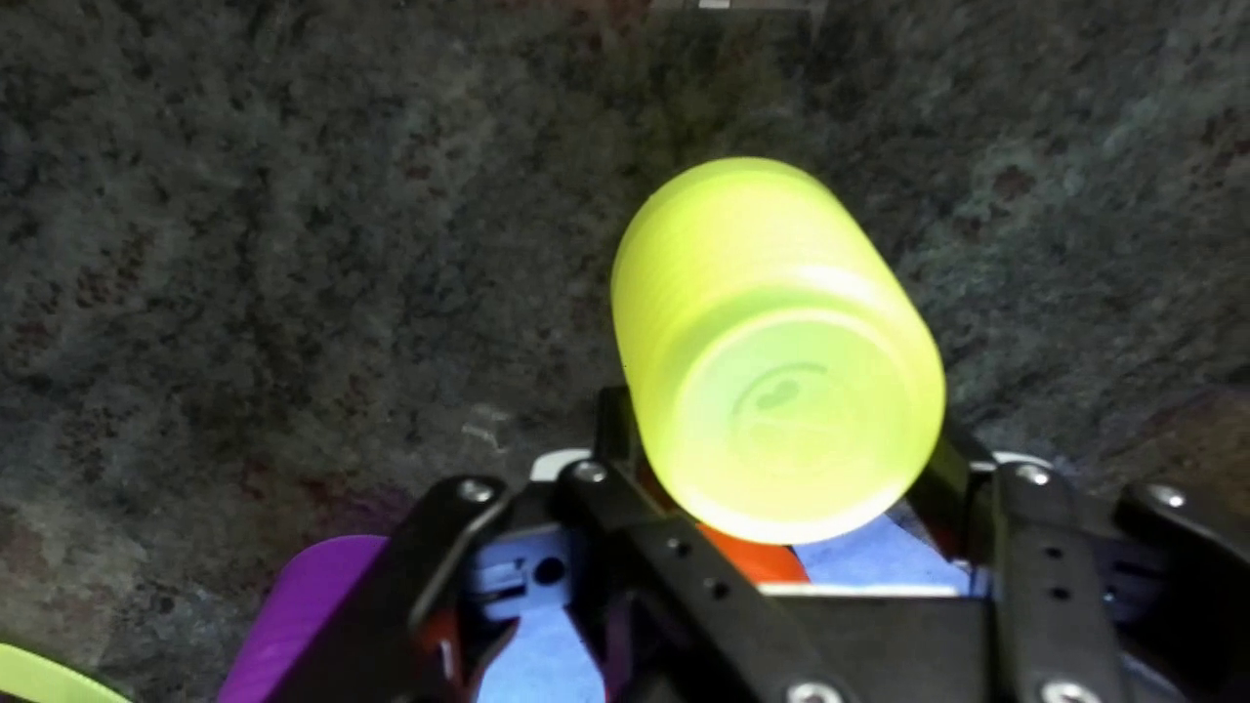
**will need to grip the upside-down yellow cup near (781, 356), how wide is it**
0.055 m

